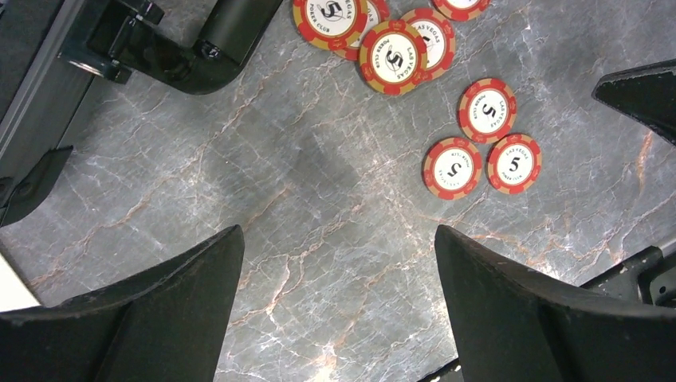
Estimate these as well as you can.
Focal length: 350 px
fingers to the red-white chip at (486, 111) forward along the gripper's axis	4 inches.
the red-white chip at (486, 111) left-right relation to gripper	Right.
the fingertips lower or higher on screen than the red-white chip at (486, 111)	Lower.
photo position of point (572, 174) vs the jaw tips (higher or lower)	Higher.
